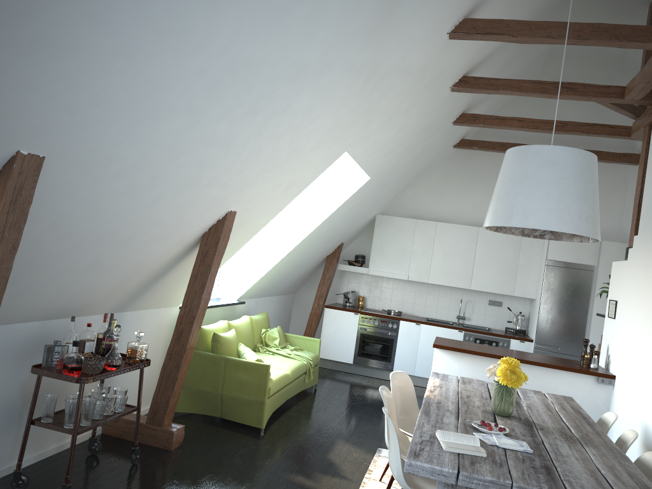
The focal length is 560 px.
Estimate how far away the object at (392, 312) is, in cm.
845.4
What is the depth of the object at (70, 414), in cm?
334.4
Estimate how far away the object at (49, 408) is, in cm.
338.5
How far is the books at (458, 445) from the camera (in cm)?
281.5
